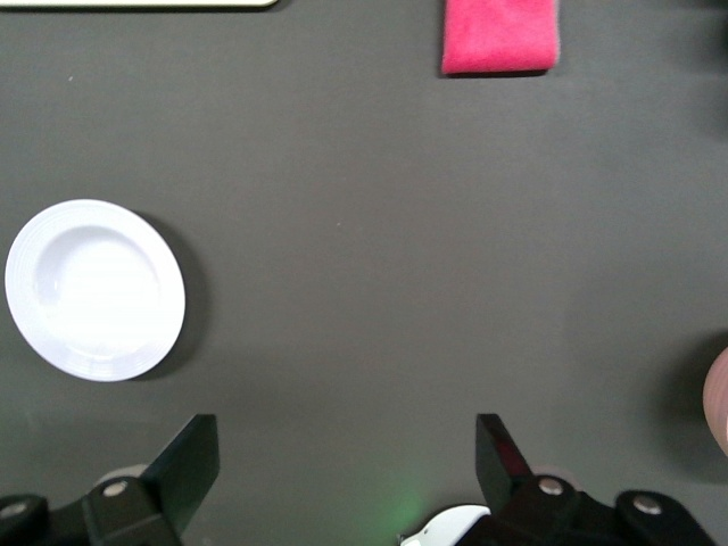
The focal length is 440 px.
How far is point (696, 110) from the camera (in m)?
0.480
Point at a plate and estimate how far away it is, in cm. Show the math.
Pixel: (94, 287)
Edge pixels: (28, 223), (162, 357)
Size in the image = √((162 - 28)² + (357 - 223)²) = 190 px
Actual size ≈ 22.1 cm
Distance from the camera = focal length × actual size / size in the image = 440 × 22.1 / 190 = 51.2 cm
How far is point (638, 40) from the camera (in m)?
0.471
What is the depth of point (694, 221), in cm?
50.0
